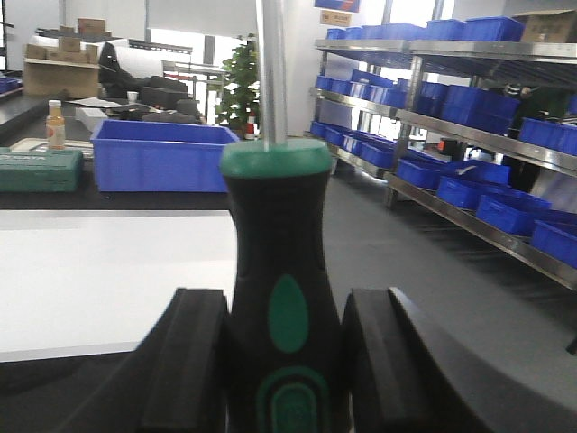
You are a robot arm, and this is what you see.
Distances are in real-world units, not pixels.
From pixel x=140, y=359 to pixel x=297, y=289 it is 3.5 centimeters.
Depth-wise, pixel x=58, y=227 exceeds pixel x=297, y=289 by 111.7 centimeters.
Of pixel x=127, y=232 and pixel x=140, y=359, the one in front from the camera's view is pixel x=140, y=359.
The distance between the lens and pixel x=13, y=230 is 116.9 centimeters.
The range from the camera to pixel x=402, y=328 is 9.2 centimeters.
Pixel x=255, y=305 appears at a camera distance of 9.8 centimeters.
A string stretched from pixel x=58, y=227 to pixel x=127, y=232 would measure 18.1 centimeters.
